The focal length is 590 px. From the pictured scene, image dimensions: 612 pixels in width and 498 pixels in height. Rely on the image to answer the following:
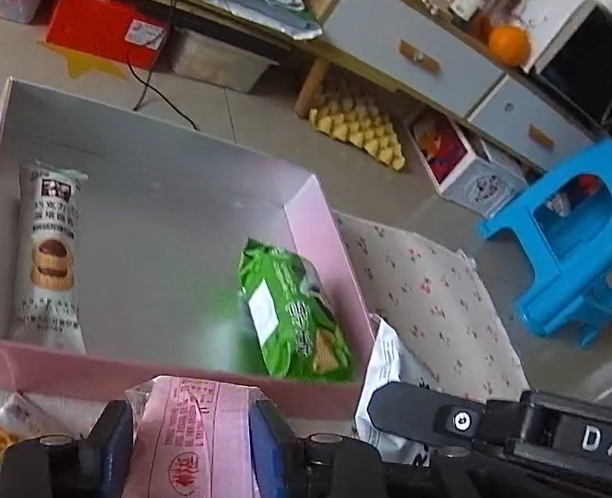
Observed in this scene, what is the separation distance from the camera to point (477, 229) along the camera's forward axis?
5.157ft

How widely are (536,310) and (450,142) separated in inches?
19.78

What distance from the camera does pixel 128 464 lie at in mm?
124

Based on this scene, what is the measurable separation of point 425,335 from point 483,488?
0.423 metres

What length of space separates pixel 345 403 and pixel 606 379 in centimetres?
154.0

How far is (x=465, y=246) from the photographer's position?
146.9 cm

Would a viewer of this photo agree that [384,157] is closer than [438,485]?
No

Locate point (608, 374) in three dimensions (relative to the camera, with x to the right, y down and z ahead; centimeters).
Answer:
(95.9, 36.5, 161.6)

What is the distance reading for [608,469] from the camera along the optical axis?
0.126 meters

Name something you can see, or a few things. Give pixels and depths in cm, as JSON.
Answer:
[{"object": "pink snack packet", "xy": [187, 468], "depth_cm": 13.0}]

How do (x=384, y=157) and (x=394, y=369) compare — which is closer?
(x=394, y=369)

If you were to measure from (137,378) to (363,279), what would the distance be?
269 mm

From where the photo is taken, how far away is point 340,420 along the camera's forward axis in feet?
1.251

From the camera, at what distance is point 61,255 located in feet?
0.935

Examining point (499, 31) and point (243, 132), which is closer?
point (243, 132)

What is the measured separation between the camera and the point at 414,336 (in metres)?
0.496

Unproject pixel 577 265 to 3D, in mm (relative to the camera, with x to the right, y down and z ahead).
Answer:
(675, 32, 1327)

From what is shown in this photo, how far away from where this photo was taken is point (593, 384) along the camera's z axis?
1.498 meters
